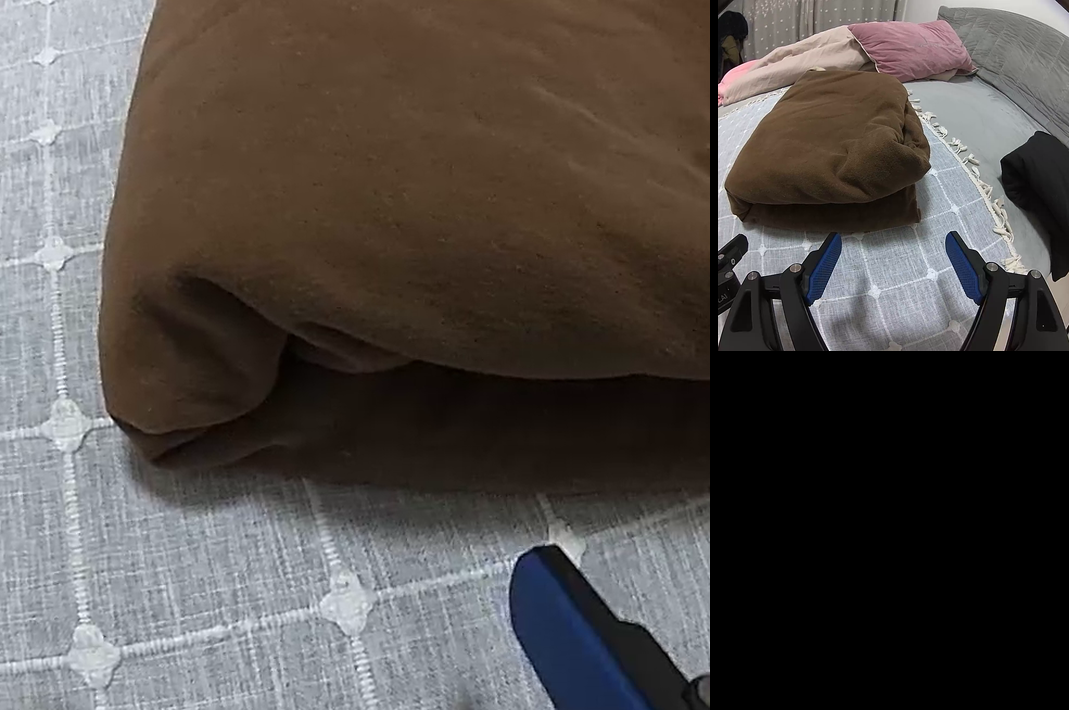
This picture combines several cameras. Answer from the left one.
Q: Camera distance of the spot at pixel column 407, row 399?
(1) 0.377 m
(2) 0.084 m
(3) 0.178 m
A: 3
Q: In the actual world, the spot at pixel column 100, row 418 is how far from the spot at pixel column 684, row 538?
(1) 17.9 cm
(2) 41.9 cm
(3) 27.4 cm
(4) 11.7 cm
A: 1
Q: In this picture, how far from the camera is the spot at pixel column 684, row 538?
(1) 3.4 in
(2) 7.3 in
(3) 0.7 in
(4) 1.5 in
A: 2
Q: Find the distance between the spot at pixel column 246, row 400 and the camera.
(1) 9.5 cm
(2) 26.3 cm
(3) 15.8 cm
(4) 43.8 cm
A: 3
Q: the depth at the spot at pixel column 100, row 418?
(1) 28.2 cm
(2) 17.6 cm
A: 2
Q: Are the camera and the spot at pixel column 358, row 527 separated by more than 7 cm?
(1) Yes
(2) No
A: 1
